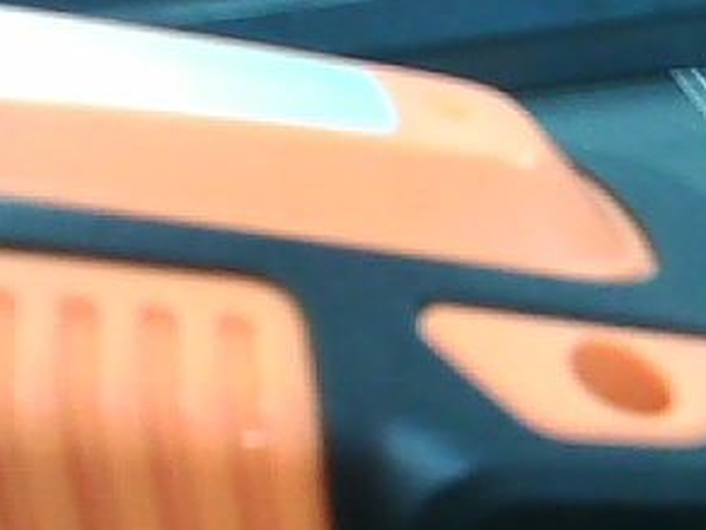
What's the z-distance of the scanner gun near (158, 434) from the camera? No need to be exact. About 0.06 m.
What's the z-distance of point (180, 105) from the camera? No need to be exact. About 0.08 m.
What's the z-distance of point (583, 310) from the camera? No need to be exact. About 0.07 m.
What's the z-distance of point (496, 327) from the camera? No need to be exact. About 0.07 m.
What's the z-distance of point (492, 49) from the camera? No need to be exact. About 0.76 m.
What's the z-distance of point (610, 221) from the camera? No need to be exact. About 0.08 m.
